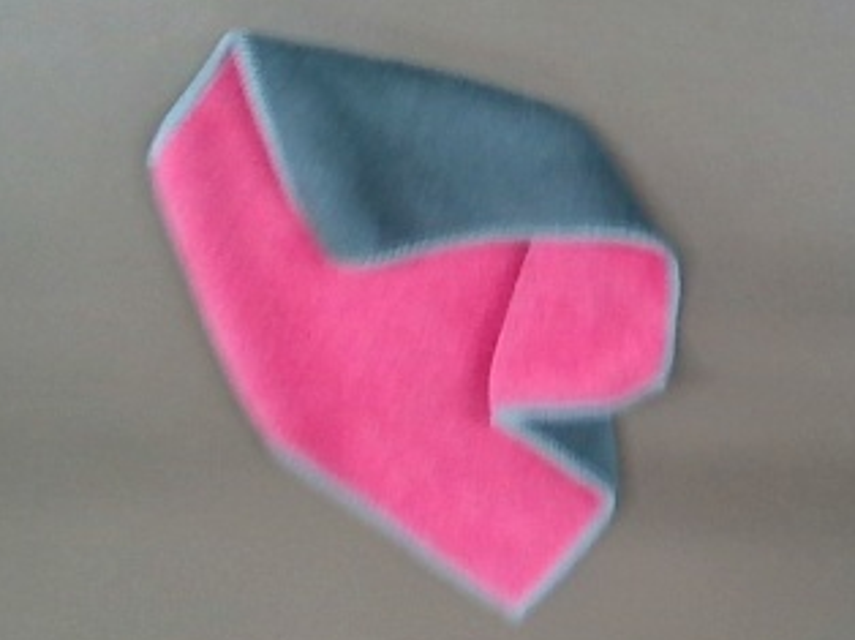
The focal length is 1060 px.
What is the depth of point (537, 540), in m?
0.465
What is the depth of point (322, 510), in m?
0.465
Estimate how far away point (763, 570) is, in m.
0.470
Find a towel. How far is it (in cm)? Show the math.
Location: (437, 290)
Endpoints: (171, 110), (611, 417)
Span in pixels = √((611 - 171)² + (417 - 110)²) = 537 px
Real span ≈ 21.5 cm
Depth = focal length × real span / span in pixels = 1060 × 21.5 / 537 = 42.4 cm
